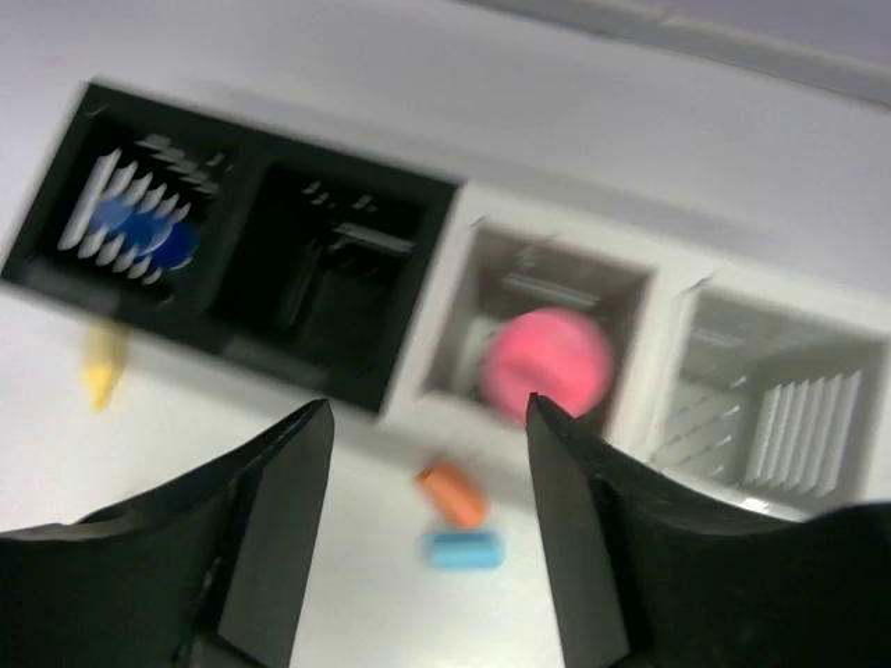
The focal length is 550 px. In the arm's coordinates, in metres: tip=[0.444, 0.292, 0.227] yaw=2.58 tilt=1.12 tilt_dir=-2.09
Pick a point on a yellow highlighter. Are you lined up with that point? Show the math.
Yellow highlighter: pixel (106, 337)
Going straight down, the gripper lands at: (450, 428)
Offset right in the image: about -0.238 m
Offset up in the image: about 0.072 m
Image right, in the arm's axes = (cos(yaw), sin(yaw)) = (cos(2.58), sin(2.58)) = (-0.846, 0.533)
Image up, in the arm's axes = (-sin(yaw), cos(yaw)) = (-0.533, -0.846)
Move = offset right * image right + offset up * image up = -0.238 * (-0.846, 0.533) + 0.072 * (-0.533, -0.846) = (0.163, -0.188) m
Target = tip + move = (0.444, 0.292) + (0.163, -0.188) = (0.607, 0.104) m
Length of the move = sqrt(0.163^2 + (-0.188)^2) = 0.249 m
Lined up (within 0.02 m)? 0.249 >= 0.02, so no
